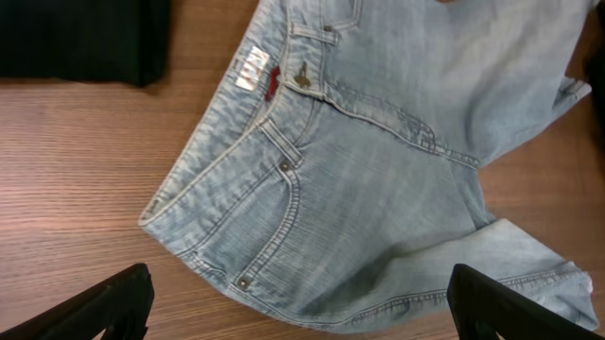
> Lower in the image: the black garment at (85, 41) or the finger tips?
The finger tips are lower in the image.
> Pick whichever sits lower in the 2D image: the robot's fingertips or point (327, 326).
Point (327, 326) is lower in the 2D image.
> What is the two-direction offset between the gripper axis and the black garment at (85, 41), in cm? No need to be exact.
In the gripper's own frame, pointing the fingers straight at the black garment at (85, 41) calls for a shift of 16 cm to the left and 6 cm up.
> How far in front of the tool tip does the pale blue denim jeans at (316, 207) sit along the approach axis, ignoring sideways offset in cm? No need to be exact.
18 cm or so.
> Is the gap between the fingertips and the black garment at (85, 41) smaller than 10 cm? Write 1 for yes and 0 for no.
0
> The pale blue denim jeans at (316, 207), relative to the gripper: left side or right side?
It's right for the pale blue denim jeans at (316, 207).
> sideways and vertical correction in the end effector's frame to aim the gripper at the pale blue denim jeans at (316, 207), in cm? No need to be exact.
Aligning the claw with the pale blue denim jeans at (316, 207) in the end effector's frame takes 1 cm to the right and 9 cm down.
